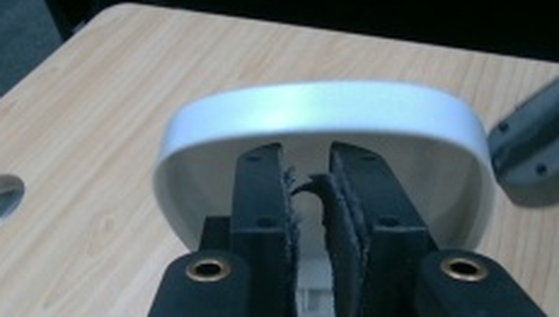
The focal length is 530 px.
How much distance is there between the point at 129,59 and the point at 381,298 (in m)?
0.422

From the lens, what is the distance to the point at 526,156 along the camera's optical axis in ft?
0.520

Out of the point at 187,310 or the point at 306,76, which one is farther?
the point at 306,76

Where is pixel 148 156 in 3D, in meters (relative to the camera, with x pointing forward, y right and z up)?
(0.369, -0.092, 0.001)

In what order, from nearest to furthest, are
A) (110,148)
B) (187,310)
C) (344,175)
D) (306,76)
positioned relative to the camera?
1. (187,310)
2. (344,175)
3. (110,148)
4. (306,76)

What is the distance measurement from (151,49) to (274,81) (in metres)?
0.128

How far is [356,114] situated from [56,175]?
0.315 meters

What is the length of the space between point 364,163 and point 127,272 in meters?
0.234

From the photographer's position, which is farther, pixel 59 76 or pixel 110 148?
pixel 59 76

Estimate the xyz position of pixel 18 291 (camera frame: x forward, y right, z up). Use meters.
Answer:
(0.301, -0.154, -0.078)

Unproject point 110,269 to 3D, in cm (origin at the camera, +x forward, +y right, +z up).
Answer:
(30.3, -10.0, -6.6)

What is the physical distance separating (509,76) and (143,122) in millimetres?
266

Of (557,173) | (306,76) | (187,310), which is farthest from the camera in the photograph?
(306,76)

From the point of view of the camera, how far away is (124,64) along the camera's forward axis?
0.459 meters

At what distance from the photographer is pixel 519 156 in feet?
0.520

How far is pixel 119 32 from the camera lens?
49.8 cm

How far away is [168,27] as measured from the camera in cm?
49.0

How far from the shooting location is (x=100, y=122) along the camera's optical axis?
405 mm

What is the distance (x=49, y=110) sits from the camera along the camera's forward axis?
16.78 inches

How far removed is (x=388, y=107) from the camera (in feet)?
0.353

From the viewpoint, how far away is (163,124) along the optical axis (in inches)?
15.46

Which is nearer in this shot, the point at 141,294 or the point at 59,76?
the point at 141,294

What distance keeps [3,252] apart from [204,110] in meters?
0.267
